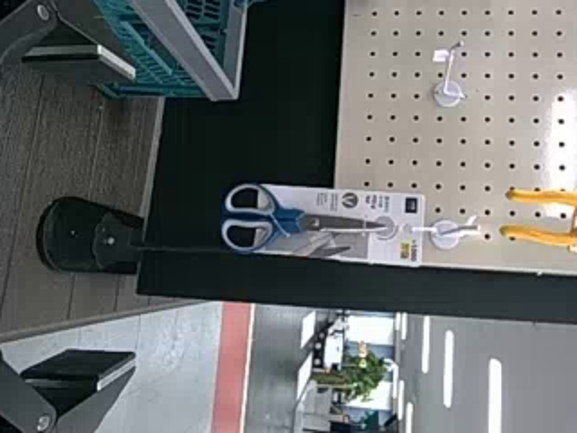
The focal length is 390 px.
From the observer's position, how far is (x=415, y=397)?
2.56m

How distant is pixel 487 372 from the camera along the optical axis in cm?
243.3

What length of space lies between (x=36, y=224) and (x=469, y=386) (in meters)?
2.73

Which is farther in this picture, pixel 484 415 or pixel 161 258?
pixel 484 415

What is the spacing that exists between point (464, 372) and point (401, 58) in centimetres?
253.4

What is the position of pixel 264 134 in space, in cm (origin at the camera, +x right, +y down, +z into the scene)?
(-3.2, -11.4, 54.6)

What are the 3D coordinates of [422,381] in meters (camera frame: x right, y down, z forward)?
(0.901, 1.106, 2.552)

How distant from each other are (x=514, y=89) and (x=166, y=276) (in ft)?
1.68

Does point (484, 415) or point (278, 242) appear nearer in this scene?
point (278, 242)

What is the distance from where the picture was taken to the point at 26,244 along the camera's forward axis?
38.4 cm

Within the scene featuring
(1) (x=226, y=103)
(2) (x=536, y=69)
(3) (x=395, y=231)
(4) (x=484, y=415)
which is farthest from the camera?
(4) (x=484, y=415)

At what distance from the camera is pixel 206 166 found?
0.56m

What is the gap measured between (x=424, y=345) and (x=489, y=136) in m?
2.41

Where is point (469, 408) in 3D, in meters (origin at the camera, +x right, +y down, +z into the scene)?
(1.172, 1.244, 2.434)

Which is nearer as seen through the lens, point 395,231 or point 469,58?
point 395,231

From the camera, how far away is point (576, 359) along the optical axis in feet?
7.59

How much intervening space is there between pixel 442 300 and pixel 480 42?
1.088 ft

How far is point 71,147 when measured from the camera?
0.43 m

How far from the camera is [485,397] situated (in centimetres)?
241.9

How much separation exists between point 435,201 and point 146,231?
0.39 meters

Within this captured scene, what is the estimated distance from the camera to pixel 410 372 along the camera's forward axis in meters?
2.60

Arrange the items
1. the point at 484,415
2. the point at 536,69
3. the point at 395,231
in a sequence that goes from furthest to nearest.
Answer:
the point at 484,415
the point at 536,69
the point at 395,231

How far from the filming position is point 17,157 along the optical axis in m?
0.37
